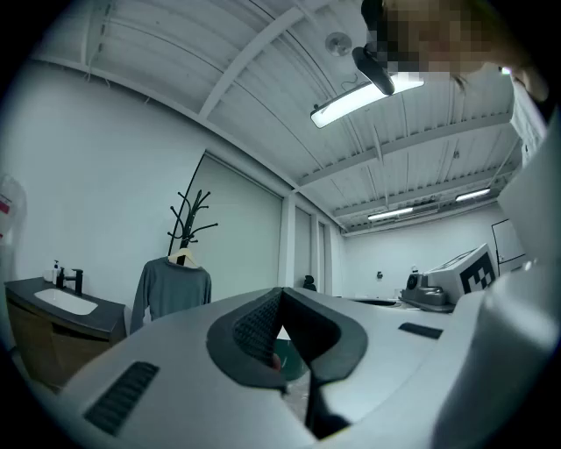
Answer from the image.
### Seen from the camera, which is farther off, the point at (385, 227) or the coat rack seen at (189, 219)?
point at (385, 227)

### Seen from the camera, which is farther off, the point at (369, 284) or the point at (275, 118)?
point at (369, 284)

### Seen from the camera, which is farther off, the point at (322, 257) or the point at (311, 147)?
point at (322, 257)

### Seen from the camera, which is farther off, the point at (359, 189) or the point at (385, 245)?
point at (385, 245)

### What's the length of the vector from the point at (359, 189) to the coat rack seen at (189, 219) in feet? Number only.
10.1

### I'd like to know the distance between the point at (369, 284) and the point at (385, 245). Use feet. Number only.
4.5

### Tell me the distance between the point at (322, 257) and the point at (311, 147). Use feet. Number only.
8.6

